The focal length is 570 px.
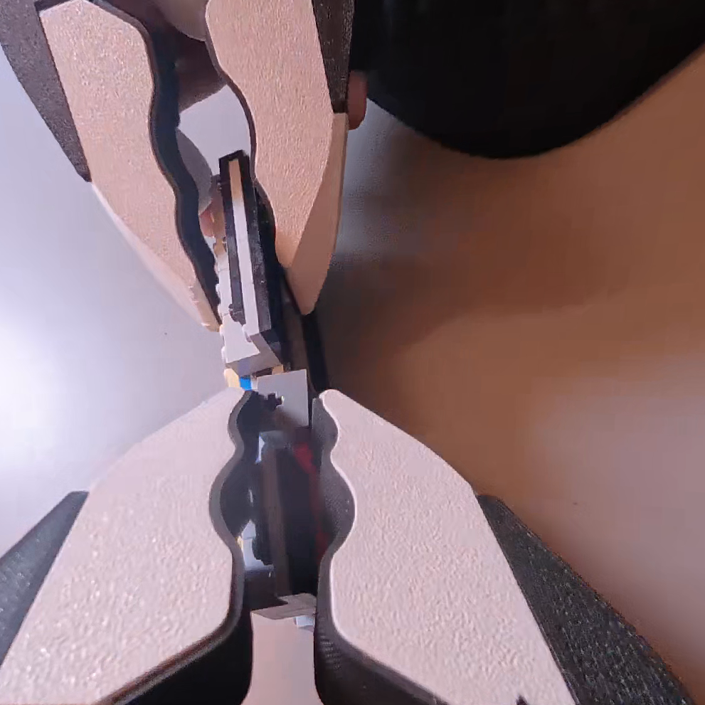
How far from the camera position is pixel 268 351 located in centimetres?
15.2

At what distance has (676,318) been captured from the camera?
21.1cm

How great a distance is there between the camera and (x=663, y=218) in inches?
9.13

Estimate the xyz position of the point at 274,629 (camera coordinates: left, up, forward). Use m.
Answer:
(0.025, -0.088, 0.167)

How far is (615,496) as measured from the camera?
0.596ft

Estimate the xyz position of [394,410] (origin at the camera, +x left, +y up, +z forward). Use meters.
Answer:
(-0.013, -0.022, 0.203)

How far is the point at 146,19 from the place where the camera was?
172 mm

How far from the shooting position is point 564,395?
0.20 m

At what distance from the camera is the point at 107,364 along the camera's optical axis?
22.3 cm

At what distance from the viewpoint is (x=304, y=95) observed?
6.15 inches

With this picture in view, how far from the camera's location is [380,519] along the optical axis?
88mm
